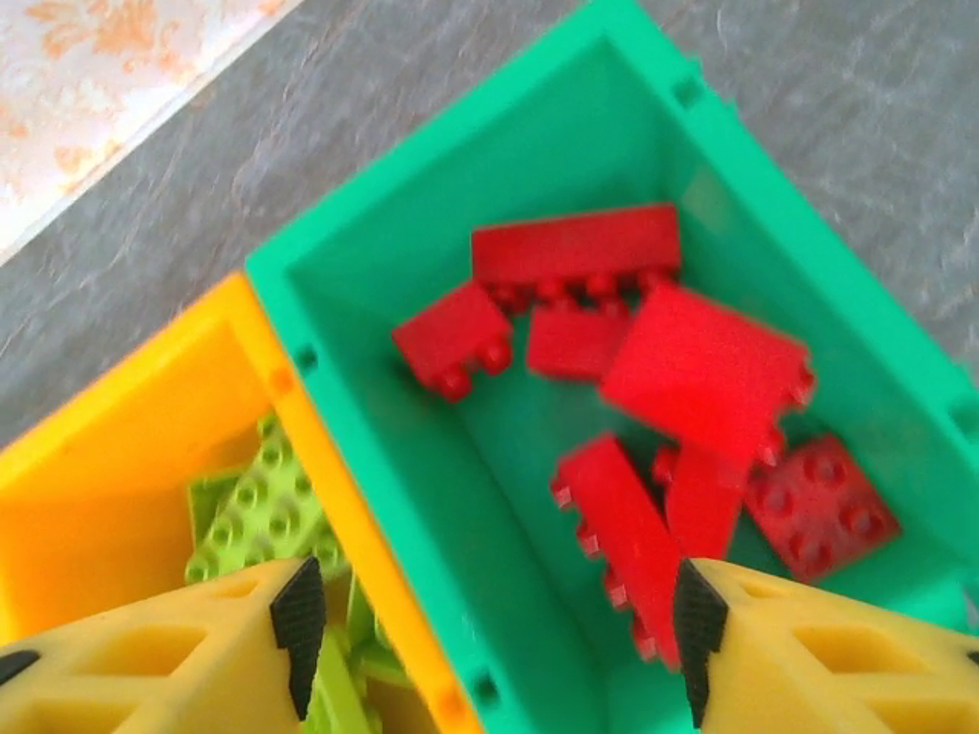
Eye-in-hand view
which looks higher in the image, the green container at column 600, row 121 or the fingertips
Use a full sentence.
The green container at column 600, row 121 is higher in the image.
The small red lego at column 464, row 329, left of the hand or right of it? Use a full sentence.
Relative to my fingers, the small red lego at column 464, row 329 is on my left.
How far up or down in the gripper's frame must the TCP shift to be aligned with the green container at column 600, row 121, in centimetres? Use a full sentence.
The gripper's vertical error to the green container at column 600, row 121, expressed in its own frame, is 6.0 cm up.
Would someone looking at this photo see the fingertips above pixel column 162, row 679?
Yep.
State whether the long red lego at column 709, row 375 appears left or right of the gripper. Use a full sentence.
Horizontally, the long red lego at column 709, row 375 is offset from the gripper to the right.
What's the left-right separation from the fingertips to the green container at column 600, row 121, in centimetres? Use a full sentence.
The horizontal offset in the image from the tool tip to the green container at column 600, row 121 is 2.9 cm right.
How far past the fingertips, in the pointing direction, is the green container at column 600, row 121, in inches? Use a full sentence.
Measured along the approach axis, the fingertips are short of the green container at column 600, row 121 by 4.3 in.
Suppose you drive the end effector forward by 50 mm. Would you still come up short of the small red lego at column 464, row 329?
Yep
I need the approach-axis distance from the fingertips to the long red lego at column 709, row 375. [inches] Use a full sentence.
Ignoring sideways offset, the long red lego at column 709, row 375 is ahead of the fingertips along the gripper's pointing direction by 2.1 in.
